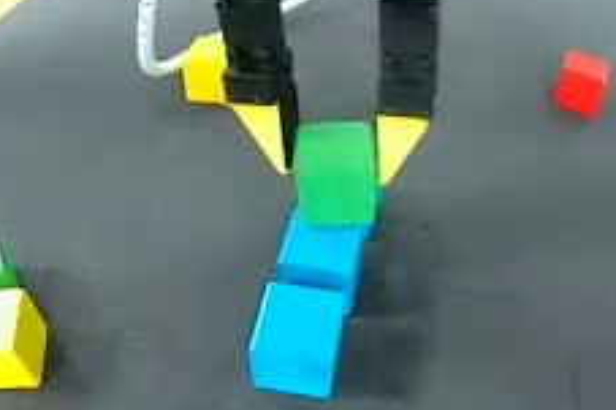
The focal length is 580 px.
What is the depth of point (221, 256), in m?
0.260
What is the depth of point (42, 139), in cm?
31.6
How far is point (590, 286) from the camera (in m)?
0.252
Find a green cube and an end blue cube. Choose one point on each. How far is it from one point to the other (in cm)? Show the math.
Green cube: at (337, 153), depth ~ 21.9 cm
End blue cube: at (299, 324), depth ~ 20.2 cm
Gap across the image ~ 6.5 cm
Depth gap = 21.9 - 20.2 = 1.7 cm
Total distance = sqrt(gap across the image**2 + depth gap**2) = sqrt(6.5**2 + 1.7**2) = 6.7 cm
